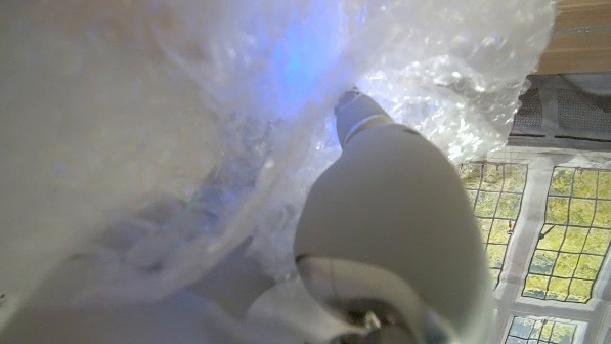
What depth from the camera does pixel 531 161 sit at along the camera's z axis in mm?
579

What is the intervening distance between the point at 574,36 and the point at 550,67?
19.2 cm

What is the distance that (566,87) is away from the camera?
593 millimetres

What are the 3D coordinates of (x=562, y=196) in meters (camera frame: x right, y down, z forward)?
(0.656, 0.057, 0.583)

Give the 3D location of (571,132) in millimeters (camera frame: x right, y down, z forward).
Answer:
(663, -90, 574)

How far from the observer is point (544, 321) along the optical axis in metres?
0.64

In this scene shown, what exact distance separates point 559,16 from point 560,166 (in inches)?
16.39

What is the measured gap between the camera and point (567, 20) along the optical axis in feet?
1.13

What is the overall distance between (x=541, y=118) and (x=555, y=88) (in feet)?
0.28

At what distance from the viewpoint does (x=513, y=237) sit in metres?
0.61

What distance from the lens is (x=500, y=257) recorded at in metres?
0.62

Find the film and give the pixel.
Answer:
[278,100]

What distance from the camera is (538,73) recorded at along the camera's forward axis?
1.905 ft

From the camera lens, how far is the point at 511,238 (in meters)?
0.61
